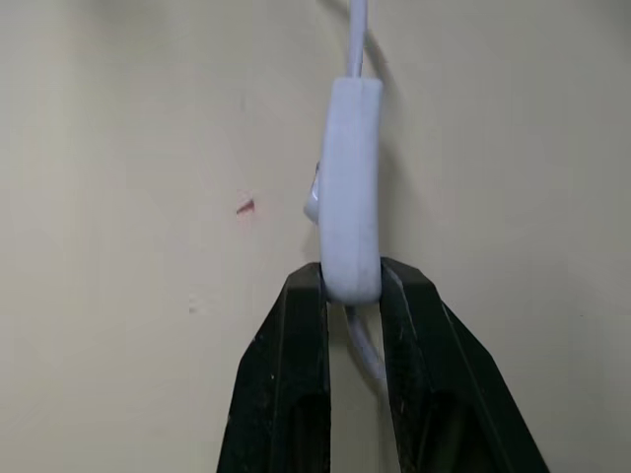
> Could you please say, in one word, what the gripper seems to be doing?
Grasping
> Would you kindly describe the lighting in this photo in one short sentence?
The lighting is soft and somewhat dim, with faint shadows on the surface.
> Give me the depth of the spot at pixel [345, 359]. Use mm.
103 mm
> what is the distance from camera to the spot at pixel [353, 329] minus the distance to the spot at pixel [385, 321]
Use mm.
21 mm
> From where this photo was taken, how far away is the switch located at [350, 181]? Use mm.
91 mm
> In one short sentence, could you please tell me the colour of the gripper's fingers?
The gripper's fingers are black.
